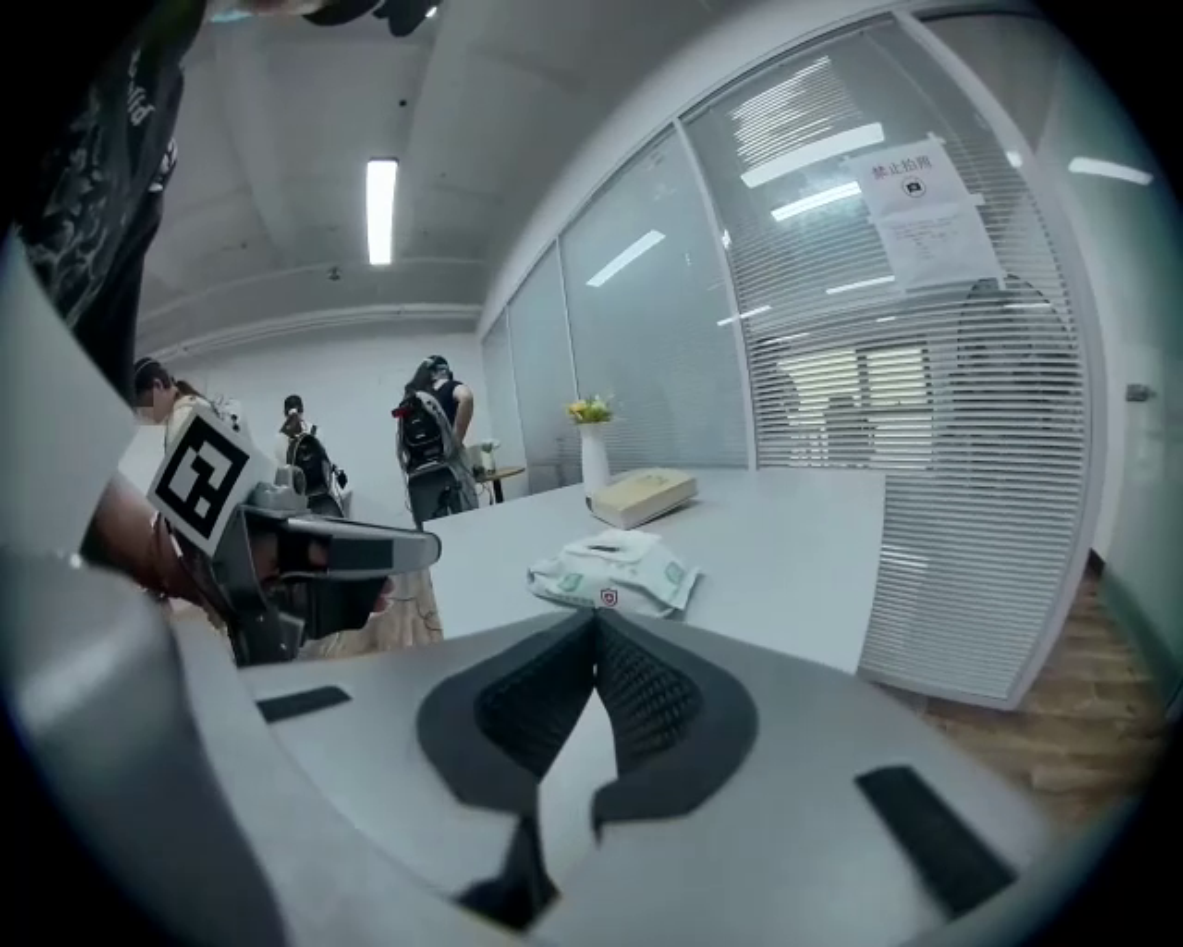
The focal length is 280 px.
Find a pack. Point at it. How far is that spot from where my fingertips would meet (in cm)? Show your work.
Where the fingertips would meet: pixel (578, 603), depth ≈ 10.7 cm
Pack: pixel (612, 574), depth ≈ 28.1 cm
Forward = object depth − fingertip depth = 28.1 − 10.7 = 17.4 cm
Right of the fingertips ≈ 2.5 cm
Down from the fingertips ≈ 5.4 cm
Total distance = √(forward² + right² + down²) = √(17.4² + 2.5² + 5.4²) = 18.4 cm
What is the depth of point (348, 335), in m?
2.730
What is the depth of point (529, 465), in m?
2.736
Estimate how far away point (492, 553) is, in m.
0.506
